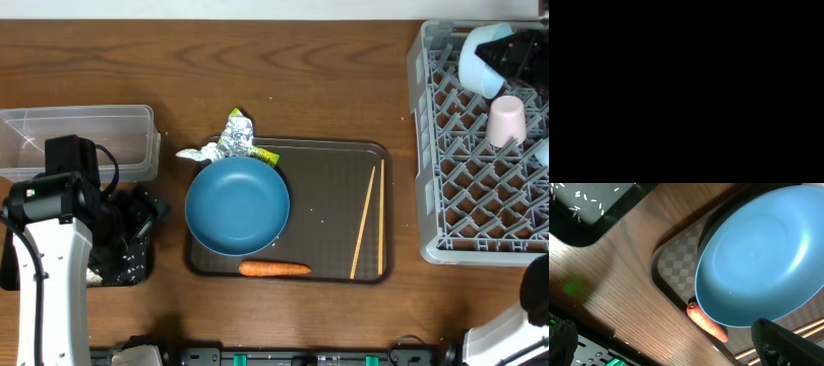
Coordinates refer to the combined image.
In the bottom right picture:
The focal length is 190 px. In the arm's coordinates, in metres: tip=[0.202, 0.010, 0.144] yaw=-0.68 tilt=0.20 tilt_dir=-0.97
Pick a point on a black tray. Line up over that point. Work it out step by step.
Black tray: at (611, 195)
Where the gripper would land: (638, 230)
Error right in the image ≈ -0.027 m
Error up in the image ≈ 0.043 m
Image right, in the arm's axes = (cos(yaw), sin(yaw)) = (cos(-0.68), sin(-0.68)) = (0.778, -0.629)
Image up, in the arm's axes = (-sin(yaw), cos(yaw)) = (0.629, 0.778)
Move = error right · image right + error up · image up = -0.027 · (0.778, -0.629) + 0.043 · (0.629, 0.778) = (0.006, 0.050) m
Target = tip + move = (0.202, 0.010) + (0.006, 0.050) = (0.208, 0.060) m
Distance to move = √(0.006² + 0.050²) = 0.050 m
Lined up before the move (within 0.02 m)? 0.050 ≥ 0.02, so no
